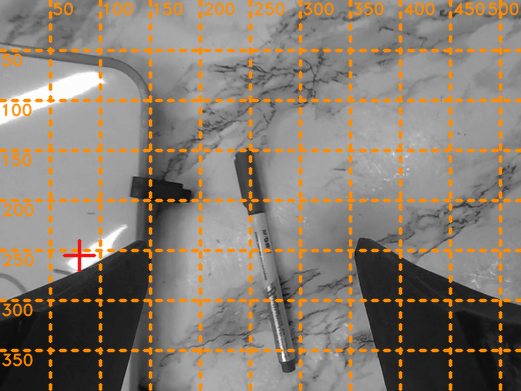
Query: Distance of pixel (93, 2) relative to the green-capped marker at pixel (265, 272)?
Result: 24.6 centimeters
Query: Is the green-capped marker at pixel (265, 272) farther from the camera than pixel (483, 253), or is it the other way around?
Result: the green-capped marker at pixel (265, 272)
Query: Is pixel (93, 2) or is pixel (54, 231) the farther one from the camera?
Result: pixel (93, 2)
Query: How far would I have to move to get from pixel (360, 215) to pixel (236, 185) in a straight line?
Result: 8.4 centimeters
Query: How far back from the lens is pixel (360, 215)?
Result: 20.8 centimeters
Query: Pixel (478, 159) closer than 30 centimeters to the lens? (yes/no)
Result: yes
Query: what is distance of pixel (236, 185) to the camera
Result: 23.3 centimeters
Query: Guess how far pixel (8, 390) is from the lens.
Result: 6.7 centimeters
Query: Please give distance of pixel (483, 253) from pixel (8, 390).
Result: 21.0 centimeters
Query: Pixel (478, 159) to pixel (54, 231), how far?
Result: 25.0 centimeters
